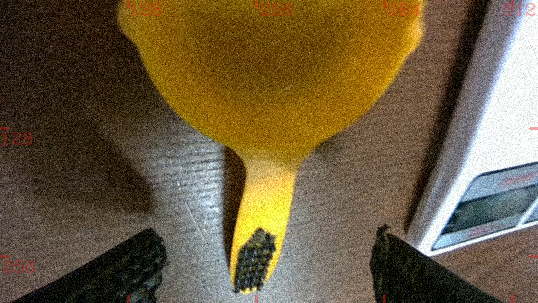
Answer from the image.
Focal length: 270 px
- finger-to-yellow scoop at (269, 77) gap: 5.8 centimeters
